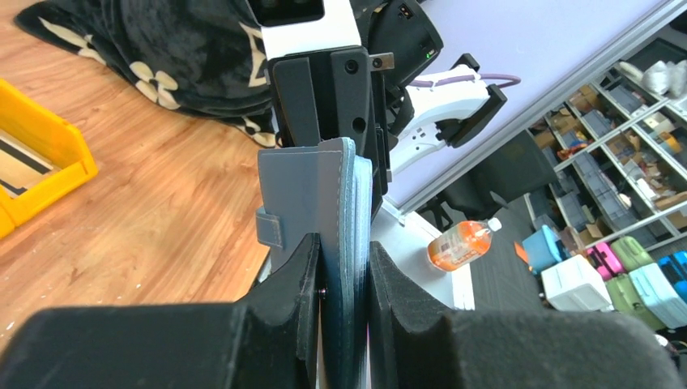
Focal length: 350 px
[INFO] 3D dist point (359, 214) to point (65, 180): 0.49 m
[INFO] point (669, 194) depth from viewpoint: 3.89 m
[INFO] point (229, 177) depth (from camera): 0.68 m
[INFO] point (493, 185) minus point (412, 306) depth: 2.44 m
[INFO] excess range of point (599, 290) relative to point (359, 214): 3.12 m
[INFO] point (65, 180) distance to camera: 0.44 m
